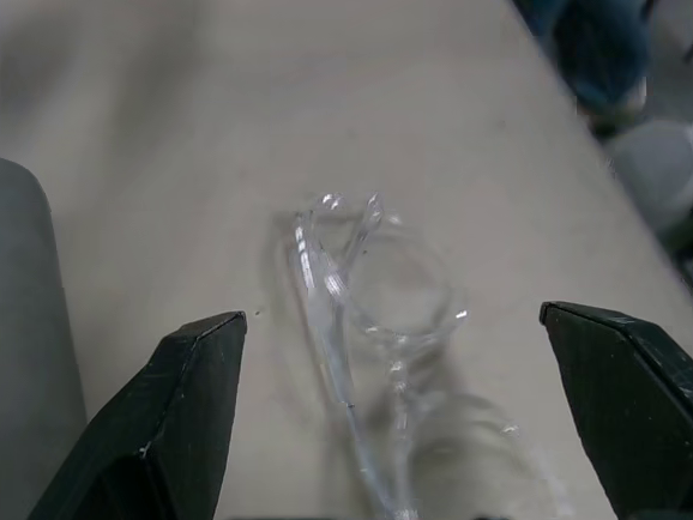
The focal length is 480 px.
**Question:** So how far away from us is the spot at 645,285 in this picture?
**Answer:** 14.4 cm

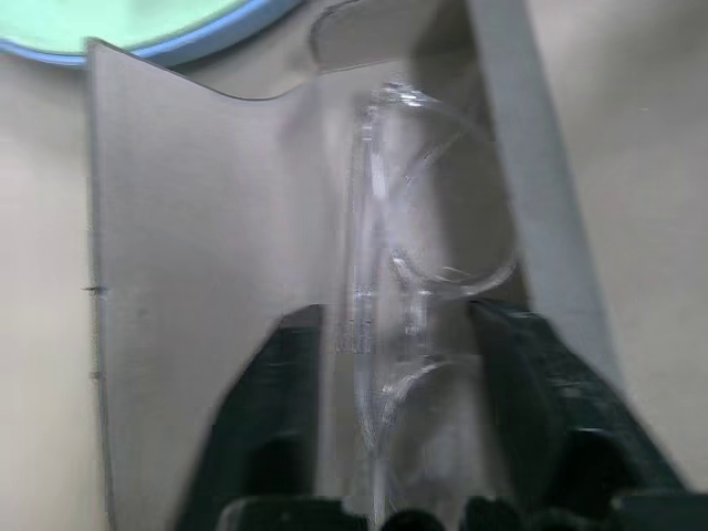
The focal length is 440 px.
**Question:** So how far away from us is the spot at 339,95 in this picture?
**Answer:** 14.4 cm

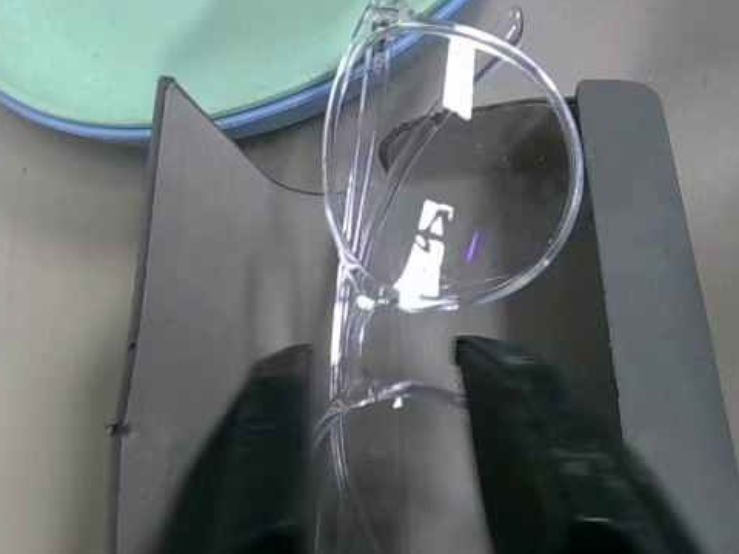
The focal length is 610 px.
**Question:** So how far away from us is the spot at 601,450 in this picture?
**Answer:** 6.9 cm

